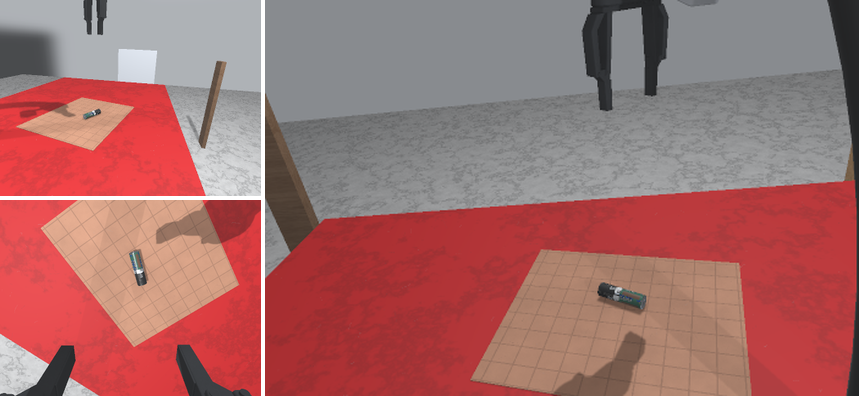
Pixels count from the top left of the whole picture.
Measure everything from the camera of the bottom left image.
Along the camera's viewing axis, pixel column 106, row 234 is thirty-eight centimetres out.
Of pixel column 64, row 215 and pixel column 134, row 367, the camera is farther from pixel column 134, row 367.
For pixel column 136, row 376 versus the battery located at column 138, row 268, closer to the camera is the battery located at column 138, row 268.
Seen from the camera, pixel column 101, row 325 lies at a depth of forty-five centimetres.
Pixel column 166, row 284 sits forty-three centimetres from the camera.
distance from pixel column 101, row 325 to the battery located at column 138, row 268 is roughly seventeen centimetres
